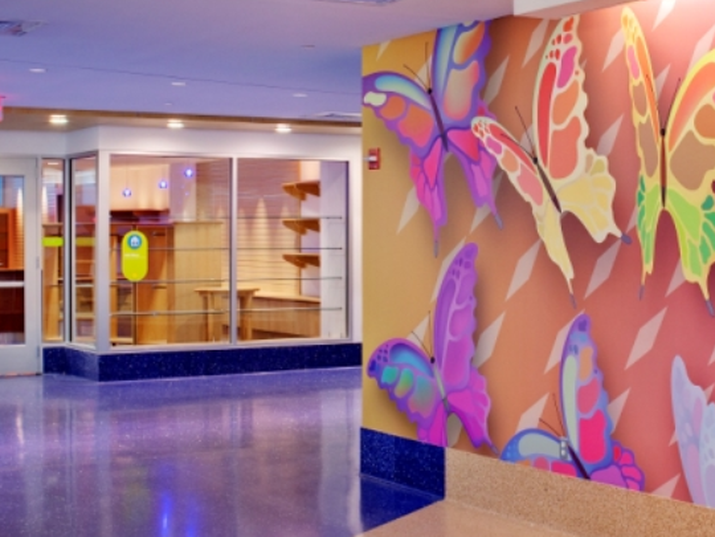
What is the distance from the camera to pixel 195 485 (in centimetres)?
734

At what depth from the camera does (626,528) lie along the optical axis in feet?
18.5

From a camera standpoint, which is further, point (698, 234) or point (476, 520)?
point (476, 520)

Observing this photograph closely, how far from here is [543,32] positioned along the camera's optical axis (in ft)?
19.6

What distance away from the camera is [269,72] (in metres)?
8.35

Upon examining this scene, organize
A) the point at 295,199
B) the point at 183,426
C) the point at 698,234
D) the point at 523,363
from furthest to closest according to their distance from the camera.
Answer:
the point at 295,199 → the point at 183,426 → the point at 523,363 → the point at 698,234

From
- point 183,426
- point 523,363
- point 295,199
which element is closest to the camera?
point 523,363

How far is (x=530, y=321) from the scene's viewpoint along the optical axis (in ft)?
20.1

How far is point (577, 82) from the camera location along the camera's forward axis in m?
5.76

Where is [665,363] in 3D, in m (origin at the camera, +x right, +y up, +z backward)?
(1.26, -0.39, -5.42)

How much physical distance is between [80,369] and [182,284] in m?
1.25

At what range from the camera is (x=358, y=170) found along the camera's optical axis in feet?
45.1

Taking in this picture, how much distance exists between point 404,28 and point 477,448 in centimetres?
208

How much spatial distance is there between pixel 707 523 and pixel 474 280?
70.0 inches

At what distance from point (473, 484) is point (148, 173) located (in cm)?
745

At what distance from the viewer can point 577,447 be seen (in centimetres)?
589

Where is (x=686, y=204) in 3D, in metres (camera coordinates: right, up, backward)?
(1.31, 0.25, -5.25)

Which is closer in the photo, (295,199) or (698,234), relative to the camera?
(698,234)

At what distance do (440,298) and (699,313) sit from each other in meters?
1.75

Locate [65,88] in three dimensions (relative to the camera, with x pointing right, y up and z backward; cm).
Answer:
(-194, 121, -932)

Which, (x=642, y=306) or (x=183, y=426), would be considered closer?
(x=642, y=306)

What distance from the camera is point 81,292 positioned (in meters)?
13.5

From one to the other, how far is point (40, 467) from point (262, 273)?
19.2ft
